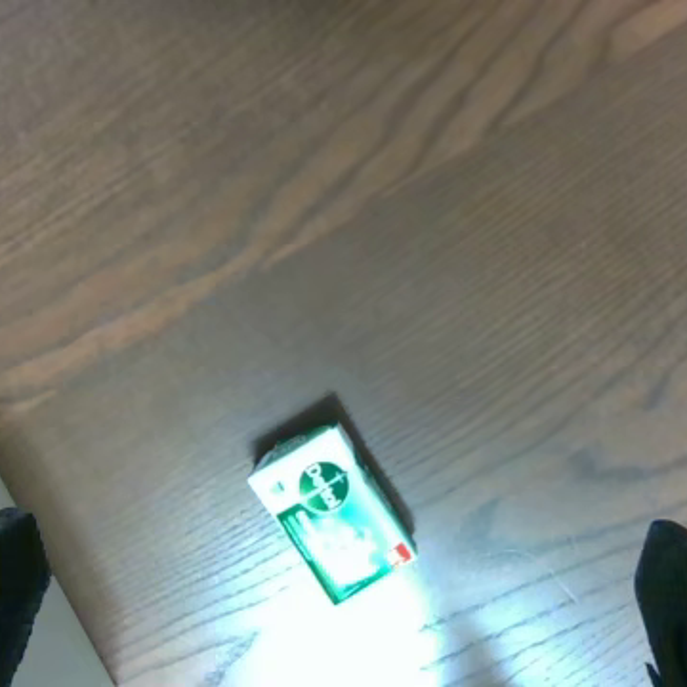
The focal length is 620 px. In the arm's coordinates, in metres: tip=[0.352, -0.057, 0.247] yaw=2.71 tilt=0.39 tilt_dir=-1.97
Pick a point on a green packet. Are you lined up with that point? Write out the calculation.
Green packet: pixel (319, 493)
Going straight down, the gripper lands at: (340, 385)
Offset right in the picture ≈ -0.010 m
Offset up in the picture ≈ -0.054 m
Picture right, in the arm's axes = (cos(yaw), sin(yaw)) = (cos(2.71), sin(2.71)) = (-0.908, 0.418)
Picture up, in the arm's axes = (-sin(yaw), cos(yaw)) = (-0.418, -0.908)
Move = offset right × picture right + offset up × picture up = -0.010 × (-0.908, 0.418) + (-0.054) × (-0.418, -0.908) = (0.032, 0.045) m
Target = tip + move = (0.352, -0.057) + (0.032, 0.045) = (0.384, -0.012) m
Distance to move = √(0.032² + 0.045²) = 0.055 m
Lined up (within 0.02 m)? 0.055 ≥ 0.02, so no
